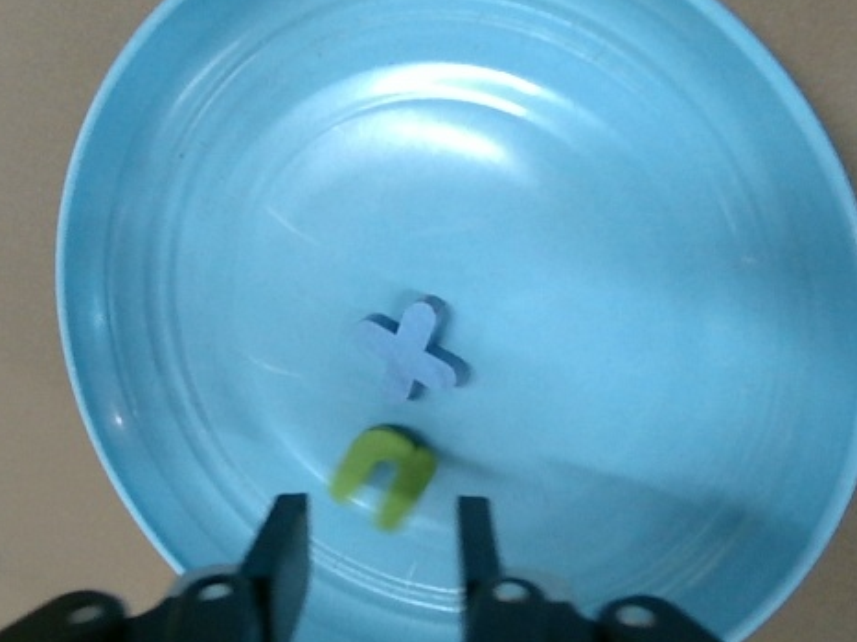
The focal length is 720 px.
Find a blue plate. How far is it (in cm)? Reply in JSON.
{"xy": [659, 212], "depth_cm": 15.8}
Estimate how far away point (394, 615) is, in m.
0.200
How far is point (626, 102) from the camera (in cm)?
15.1
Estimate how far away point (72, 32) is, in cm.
20.5
